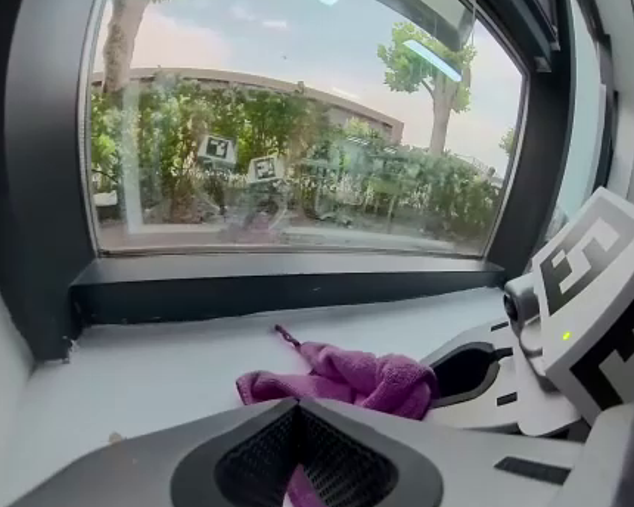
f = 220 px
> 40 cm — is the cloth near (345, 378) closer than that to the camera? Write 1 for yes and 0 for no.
1
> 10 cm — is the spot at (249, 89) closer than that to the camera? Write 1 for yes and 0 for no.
0
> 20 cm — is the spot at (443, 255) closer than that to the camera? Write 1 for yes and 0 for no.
0
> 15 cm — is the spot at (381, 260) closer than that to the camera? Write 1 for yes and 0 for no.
0
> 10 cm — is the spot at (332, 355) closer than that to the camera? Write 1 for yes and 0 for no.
0
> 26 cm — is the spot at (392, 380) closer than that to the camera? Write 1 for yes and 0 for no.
1
